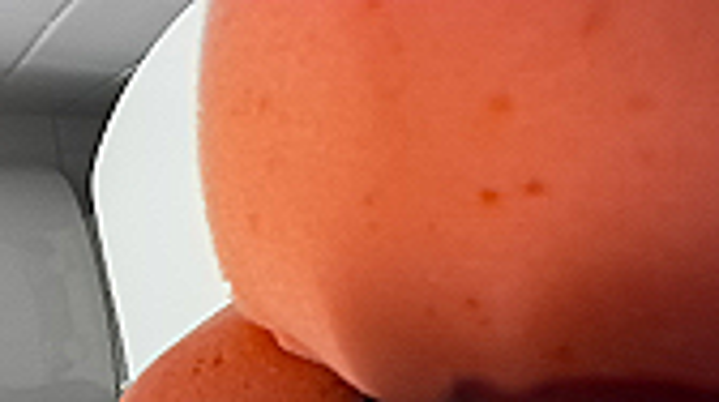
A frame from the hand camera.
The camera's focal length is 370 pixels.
depth of the point at (83,292) (m) = 0.315
dist the point at (126,292) to the point at (121,288) (m) = 0.005
straight-line distance the point at (83,292) to the point at (27,305) (m) = 0.037
camera-to-point at (104,181) distance (m) = 0.307
the point at (62,339) depth estimate (m) = 0.302
